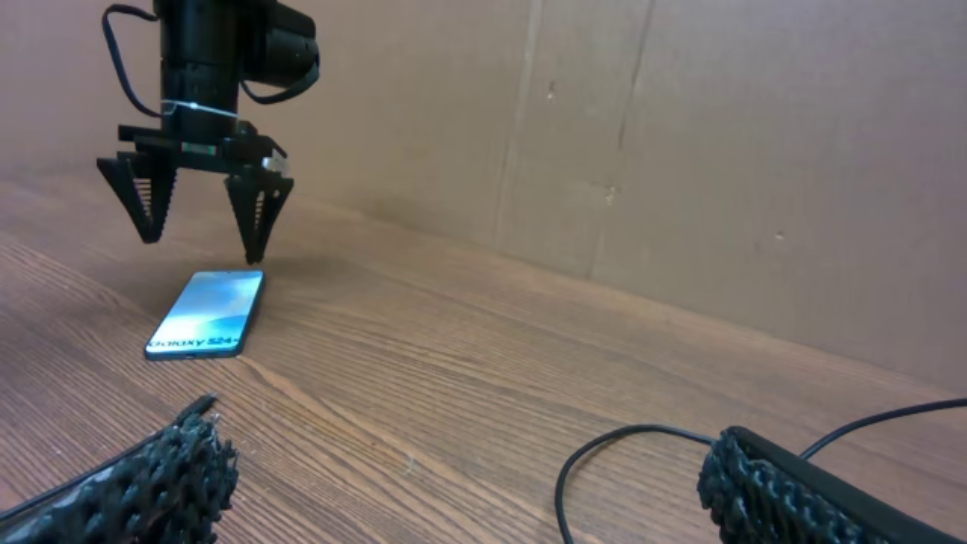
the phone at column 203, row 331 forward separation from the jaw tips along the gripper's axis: 0.300 m
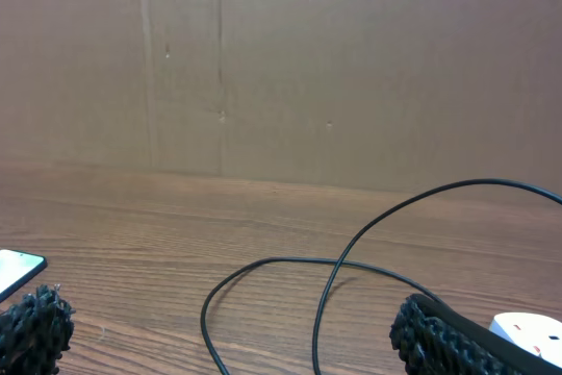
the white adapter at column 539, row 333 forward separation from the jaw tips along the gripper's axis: 0.142 m
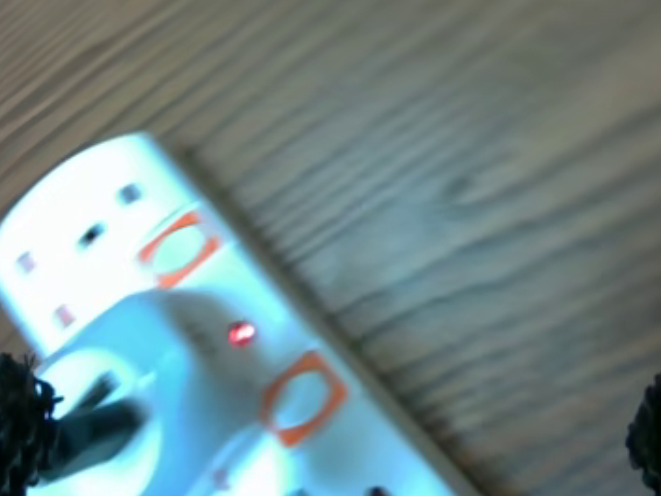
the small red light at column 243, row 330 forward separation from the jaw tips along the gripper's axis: 0.060 m
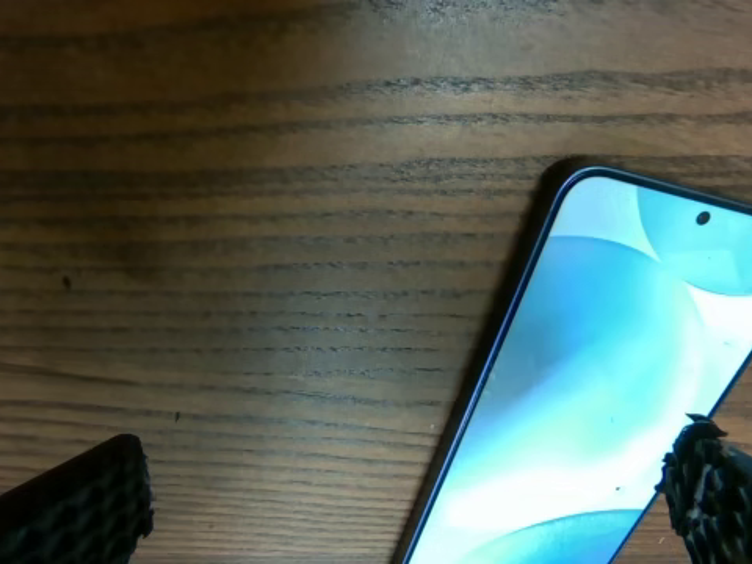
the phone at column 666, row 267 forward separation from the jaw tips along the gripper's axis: 0.042 m
